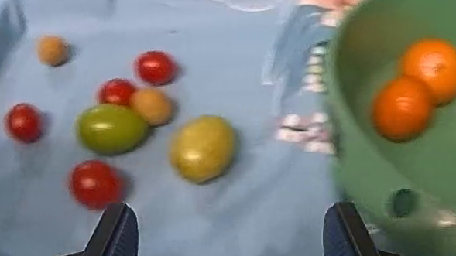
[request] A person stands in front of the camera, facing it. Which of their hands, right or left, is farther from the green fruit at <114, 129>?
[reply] left
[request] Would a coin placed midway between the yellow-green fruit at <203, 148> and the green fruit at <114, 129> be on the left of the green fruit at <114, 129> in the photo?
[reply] no
